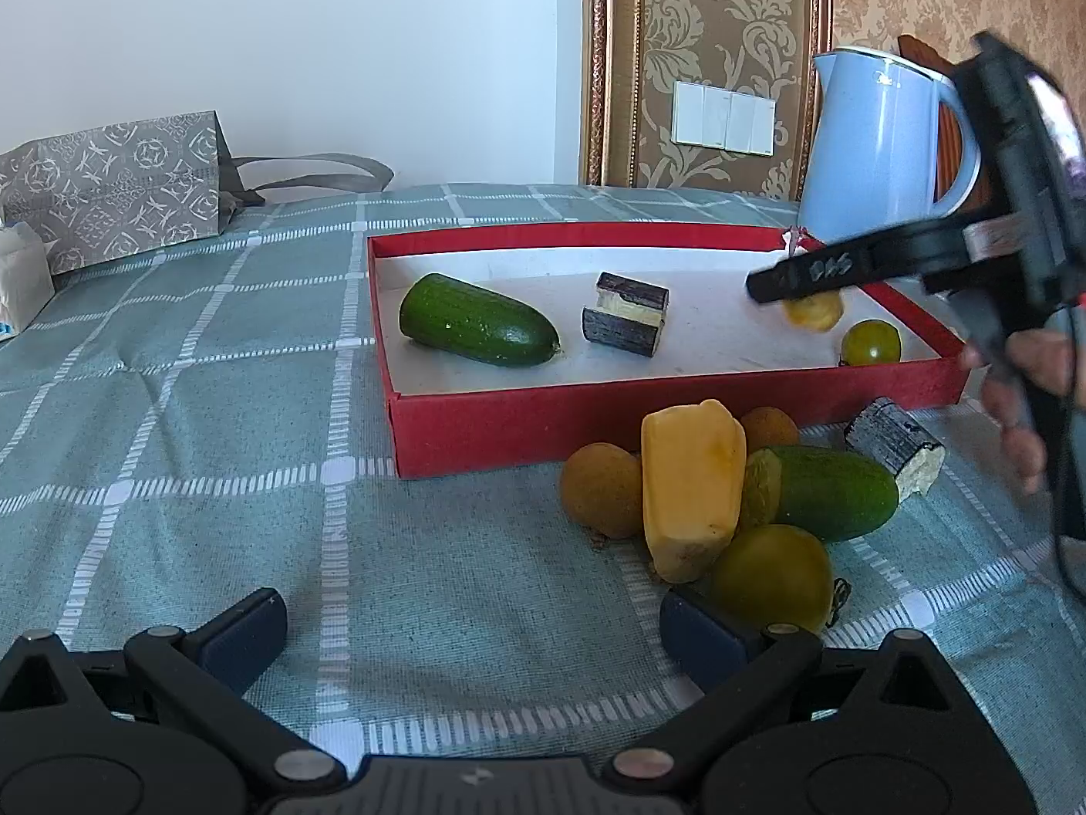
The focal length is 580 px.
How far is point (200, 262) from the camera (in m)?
0.406
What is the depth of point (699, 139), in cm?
66.5
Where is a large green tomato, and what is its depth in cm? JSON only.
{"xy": [773, 578], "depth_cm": 13.1}
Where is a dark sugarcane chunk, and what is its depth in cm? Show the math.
Position in the image: (626, 314)
Endpoints: (592, 305), (664, 324)
Apparent size = sqrt((664 - 592)**2 + (324 - 305)**2) = 74 px
Physical size ~ 3.4 cm
Depth = focal length * physical size / apparent size = 580 * 3.4 / 74 = 26.6 cm
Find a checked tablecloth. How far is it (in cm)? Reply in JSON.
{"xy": [135, 445], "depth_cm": 21.7}
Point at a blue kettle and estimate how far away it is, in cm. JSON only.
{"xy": [875, 152], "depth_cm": 41.9}
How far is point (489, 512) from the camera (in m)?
0.189
